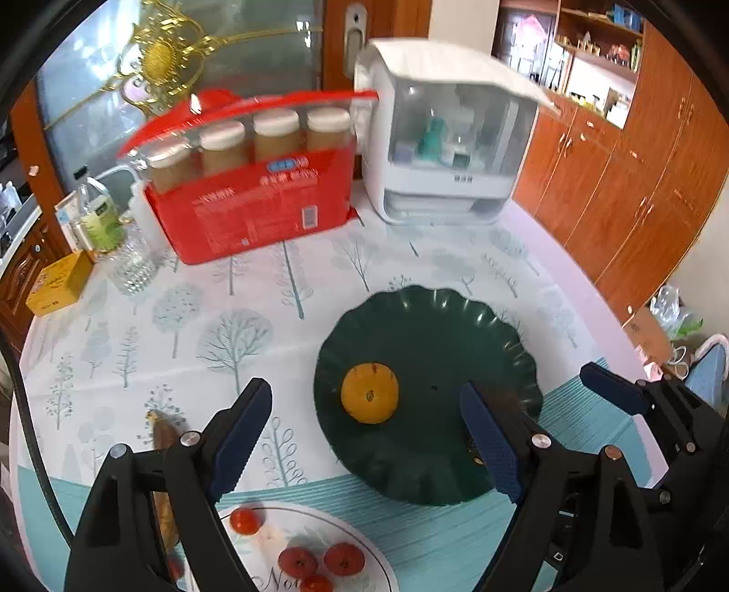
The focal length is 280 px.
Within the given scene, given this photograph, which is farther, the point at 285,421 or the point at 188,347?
the point at 188,347

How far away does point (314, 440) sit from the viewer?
24.4cm

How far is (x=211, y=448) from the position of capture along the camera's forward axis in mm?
68

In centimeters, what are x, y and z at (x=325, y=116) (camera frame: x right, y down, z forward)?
(-4.6, -23.9, 28.8)

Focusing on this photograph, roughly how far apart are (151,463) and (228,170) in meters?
0.31

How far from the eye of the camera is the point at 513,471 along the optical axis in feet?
0.21

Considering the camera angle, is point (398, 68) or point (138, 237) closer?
point (398, 68)

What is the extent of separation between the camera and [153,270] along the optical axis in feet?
1.19

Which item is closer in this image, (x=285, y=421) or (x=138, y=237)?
(x=285, y=421)

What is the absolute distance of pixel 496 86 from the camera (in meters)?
0.26

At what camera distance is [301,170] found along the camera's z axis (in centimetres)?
31.6

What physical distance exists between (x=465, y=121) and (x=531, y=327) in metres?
0.31

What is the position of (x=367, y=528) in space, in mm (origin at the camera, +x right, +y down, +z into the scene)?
(5, 196, 195)

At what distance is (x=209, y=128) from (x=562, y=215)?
2.05 m

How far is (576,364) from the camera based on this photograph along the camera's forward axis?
0.995 feet

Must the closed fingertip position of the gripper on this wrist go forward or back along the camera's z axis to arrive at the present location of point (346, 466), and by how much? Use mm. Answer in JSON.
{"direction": "forward", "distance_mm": 79}

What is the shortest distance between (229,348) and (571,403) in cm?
42.7

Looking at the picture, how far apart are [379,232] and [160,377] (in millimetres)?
377

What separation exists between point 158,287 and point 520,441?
45.8 cm

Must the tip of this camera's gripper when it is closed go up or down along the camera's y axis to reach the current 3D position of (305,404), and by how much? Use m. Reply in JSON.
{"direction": "down", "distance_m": 0.061}

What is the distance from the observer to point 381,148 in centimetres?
34.3

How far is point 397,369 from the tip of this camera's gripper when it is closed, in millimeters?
163

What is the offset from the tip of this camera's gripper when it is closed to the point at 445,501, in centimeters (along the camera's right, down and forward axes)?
(7.1, 13.2, 6.2)

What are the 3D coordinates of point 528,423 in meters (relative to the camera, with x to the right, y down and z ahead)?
(0.056, 0.039, 0.077)

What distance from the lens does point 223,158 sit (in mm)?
264

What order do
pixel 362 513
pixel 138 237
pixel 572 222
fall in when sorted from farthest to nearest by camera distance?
1. pixel 572 222
2. pixel 138 237
3. pixel 362 513

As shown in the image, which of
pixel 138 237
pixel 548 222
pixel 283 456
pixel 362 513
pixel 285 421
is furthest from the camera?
pixel 548 222
